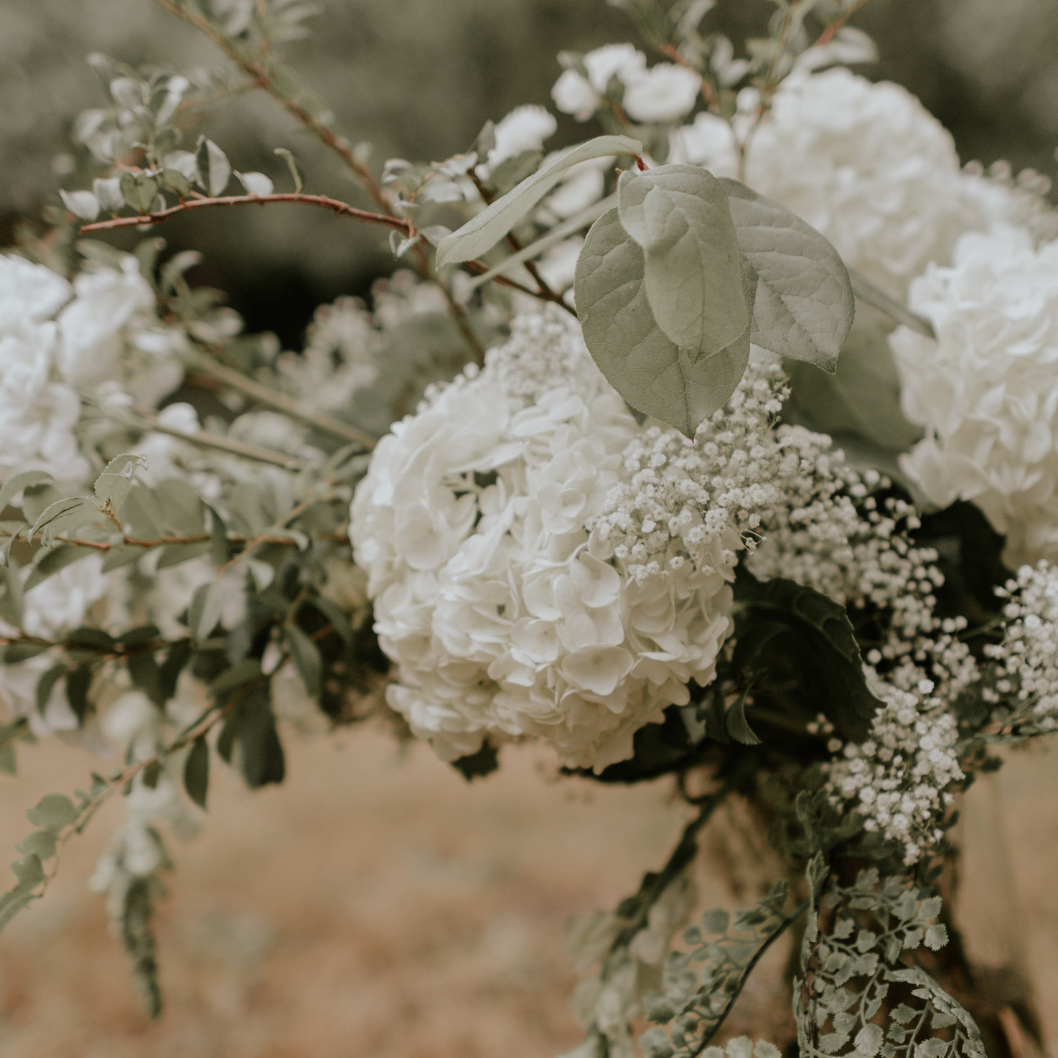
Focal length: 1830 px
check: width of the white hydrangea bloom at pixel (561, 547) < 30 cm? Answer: yes
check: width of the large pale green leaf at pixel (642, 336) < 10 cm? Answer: yes
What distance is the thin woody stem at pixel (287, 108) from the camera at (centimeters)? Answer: 56.6
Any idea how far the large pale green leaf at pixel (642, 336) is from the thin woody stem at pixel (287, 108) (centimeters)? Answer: 16.1
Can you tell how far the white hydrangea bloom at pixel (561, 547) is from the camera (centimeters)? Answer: 51.0
